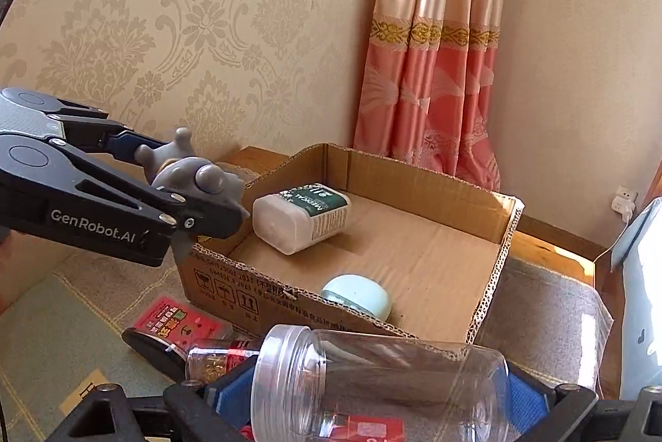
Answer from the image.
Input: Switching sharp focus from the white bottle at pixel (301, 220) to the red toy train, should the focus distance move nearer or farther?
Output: Nearer.
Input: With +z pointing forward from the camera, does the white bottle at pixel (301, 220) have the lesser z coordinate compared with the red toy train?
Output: No.
